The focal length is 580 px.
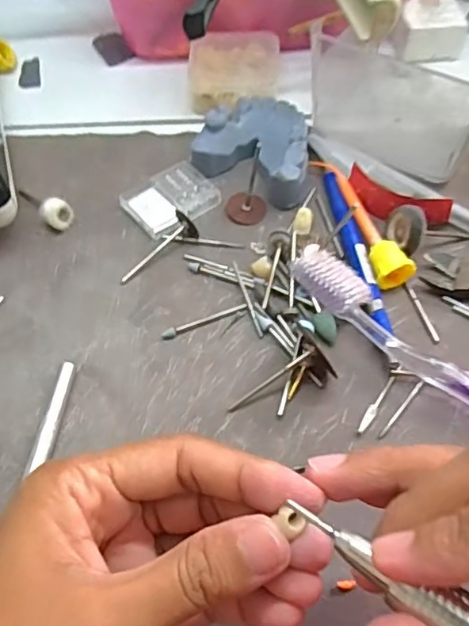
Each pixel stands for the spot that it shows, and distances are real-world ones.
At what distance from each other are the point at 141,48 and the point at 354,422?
0.296 meters

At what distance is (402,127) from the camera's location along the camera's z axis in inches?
13.76

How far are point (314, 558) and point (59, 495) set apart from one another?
7.6 cm

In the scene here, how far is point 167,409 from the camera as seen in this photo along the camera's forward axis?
0.253 metres

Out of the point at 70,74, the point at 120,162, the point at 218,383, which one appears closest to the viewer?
the point at 218,383

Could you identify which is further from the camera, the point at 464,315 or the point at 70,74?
the point at 70,74

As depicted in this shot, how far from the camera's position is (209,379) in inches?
10.26

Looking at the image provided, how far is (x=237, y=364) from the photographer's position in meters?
0.265

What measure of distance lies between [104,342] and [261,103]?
0.165 m

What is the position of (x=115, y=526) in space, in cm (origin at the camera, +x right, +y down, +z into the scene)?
(-3.8, 6.7, 17.8)

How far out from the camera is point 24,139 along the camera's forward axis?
1.179 ft

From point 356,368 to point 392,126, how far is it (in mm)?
165

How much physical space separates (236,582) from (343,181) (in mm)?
223

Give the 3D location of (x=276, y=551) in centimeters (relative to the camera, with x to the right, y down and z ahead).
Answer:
(1.1, 6.5, 15.3)

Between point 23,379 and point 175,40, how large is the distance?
260 mm

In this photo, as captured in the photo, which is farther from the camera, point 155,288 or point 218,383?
point 155,288

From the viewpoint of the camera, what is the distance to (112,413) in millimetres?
253

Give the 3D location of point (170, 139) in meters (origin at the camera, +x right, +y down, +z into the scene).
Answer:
(-0.038, -0.101, 0.354)

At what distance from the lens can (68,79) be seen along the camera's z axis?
0.401 metres

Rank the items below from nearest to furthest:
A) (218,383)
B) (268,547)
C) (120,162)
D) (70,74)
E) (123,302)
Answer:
(268,547)
(218,383)
(123,302)
(120,162)
(70,74)

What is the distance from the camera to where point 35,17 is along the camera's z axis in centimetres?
44.7

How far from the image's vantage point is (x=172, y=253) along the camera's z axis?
30.0cm
